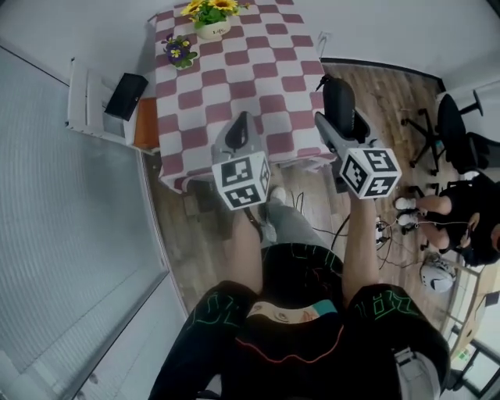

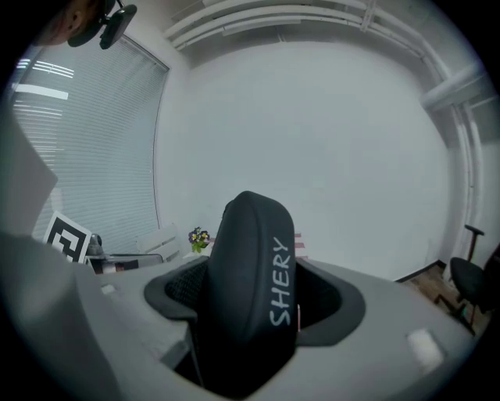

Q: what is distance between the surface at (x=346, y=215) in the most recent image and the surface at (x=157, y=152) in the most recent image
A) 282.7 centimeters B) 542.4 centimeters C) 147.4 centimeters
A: C
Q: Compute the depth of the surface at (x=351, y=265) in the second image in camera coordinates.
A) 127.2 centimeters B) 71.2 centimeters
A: B
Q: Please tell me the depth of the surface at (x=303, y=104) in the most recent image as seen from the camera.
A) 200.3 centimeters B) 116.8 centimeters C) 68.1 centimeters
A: C
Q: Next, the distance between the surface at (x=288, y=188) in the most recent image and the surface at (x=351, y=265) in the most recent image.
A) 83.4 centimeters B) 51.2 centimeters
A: A
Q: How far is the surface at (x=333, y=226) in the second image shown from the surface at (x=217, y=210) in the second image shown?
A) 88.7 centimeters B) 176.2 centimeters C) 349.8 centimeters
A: A
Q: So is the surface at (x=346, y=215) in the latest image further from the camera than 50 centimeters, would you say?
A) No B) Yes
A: B
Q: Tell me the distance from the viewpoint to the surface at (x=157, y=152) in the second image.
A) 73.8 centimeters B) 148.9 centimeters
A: A
